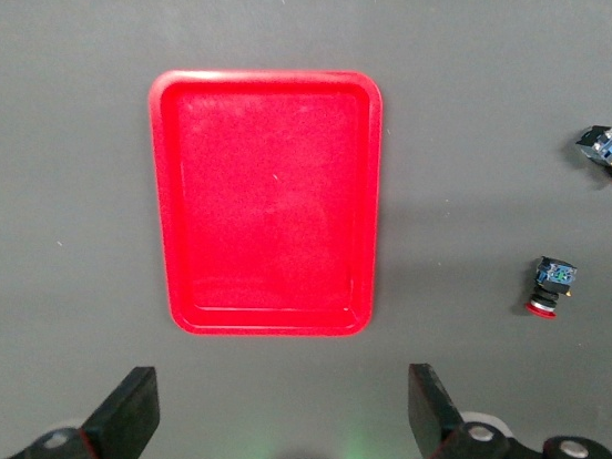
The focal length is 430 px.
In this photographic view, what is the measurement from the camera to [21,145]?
1.749ft

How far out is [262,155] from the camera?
531 mm

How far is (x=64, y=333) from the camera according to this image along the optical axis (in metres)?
0.61

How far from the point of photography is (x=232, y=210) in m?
0.55

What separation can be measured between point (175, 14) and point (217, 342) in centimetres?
42.3

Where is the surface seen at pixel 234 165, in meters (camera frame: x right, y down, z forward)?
(-0.089, -0.079, 0.535)

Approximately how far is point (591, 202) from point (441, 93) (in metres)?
0.24

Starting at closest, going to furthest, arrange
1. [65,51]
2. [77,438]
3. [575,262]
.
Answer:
[77,438], [65,51], [575,262]

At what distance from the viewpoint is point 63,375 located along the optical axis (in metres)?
0.63

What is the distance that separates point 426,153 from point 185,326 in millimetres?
388

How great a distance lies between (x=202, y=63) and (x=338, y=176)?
0.21 m

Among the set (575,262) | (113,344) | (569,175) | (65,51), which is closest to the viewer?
(65,51)

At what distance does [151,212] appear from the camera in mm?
556

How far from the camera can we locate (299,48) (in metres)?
0.49

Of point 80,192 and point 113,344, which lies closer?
point 80,192

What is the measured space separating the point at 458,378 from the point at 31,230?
626 mm

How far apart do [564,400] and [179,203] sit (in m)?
0.62

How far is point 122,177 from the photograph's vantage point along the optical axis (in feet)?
1.78

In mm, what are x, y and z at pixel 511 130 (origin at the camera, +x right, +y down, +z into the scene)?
(251, -121, 518)

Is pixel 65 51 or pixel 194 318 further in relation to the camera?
pixel 194 318

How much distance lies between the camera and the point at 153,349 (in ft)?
2.02

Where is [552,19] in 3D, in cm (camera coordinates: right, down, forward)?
(28.0, -23.9, 48.1)

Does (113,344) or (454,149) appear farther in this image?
(113,344)
